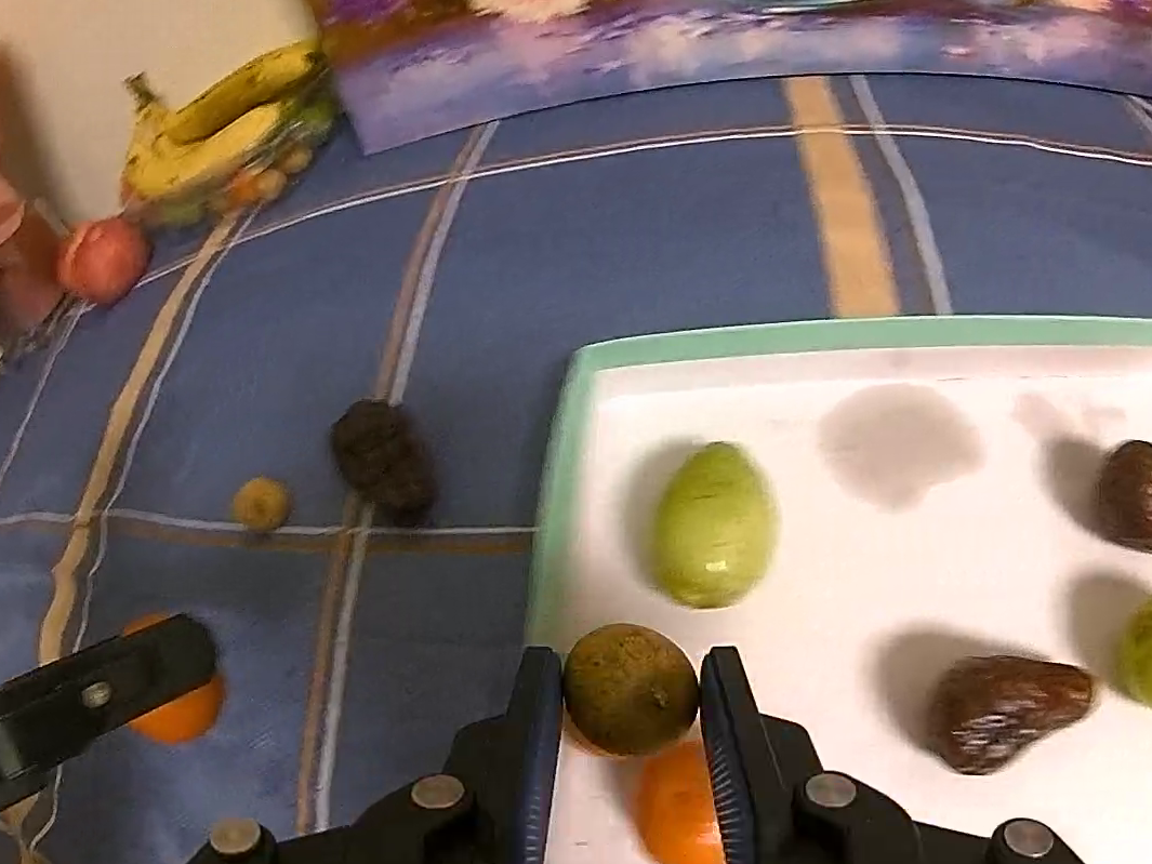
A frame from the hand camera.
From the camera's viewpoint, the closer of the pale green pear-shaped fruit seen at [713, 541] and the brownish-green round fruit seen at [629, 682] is the brownish-green round fruit.
